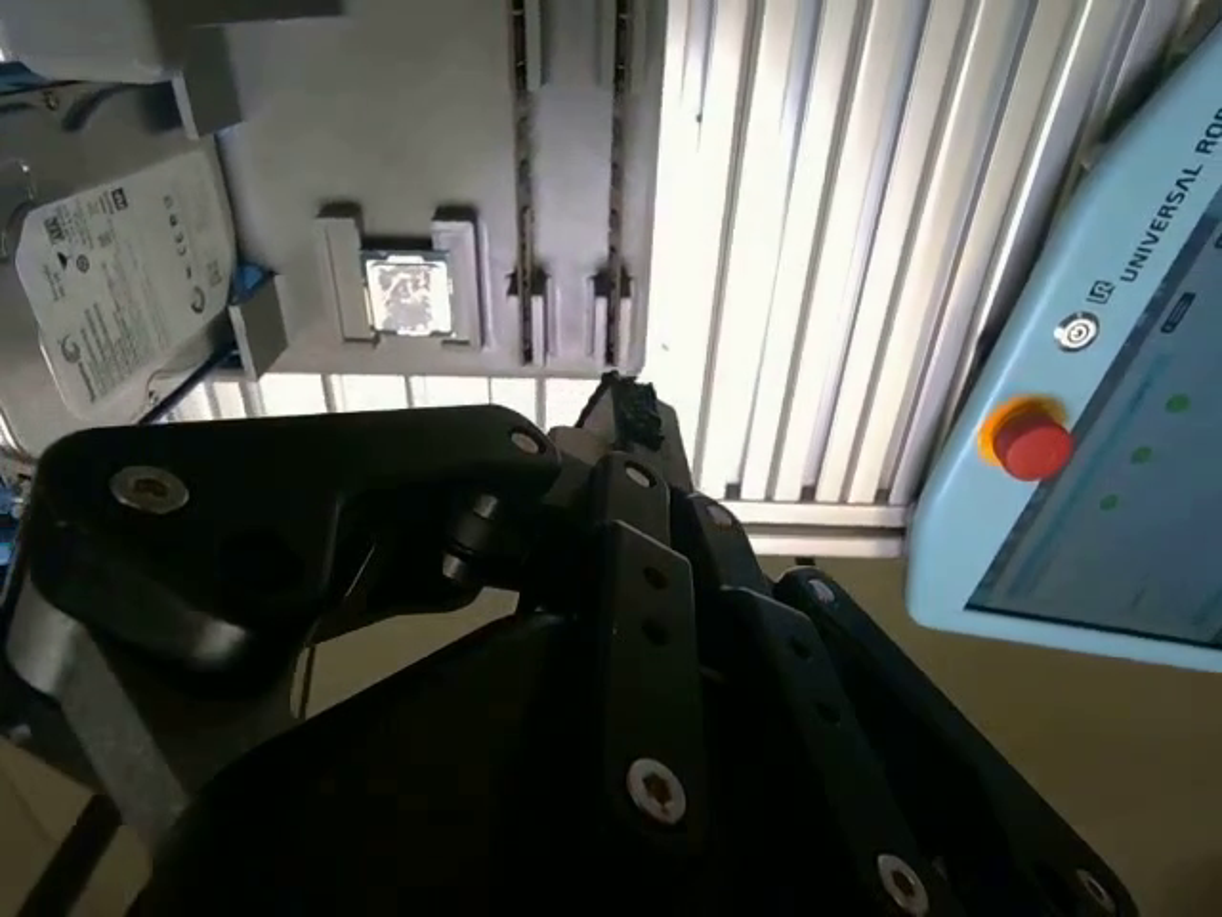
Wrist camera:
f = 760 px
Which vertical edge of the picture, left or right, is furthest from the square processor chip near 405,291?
Right
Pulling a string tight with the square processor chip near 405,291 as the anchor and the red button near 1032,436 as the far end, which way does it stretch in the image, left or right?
Right
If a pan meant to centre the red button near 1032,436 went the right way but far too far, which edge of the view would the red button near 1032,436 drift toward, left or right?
Left
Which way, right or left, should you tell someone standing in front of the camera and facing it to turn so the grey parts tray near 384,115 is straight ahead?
Right
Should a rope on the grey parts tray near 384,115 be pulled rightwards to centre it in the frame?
Yes
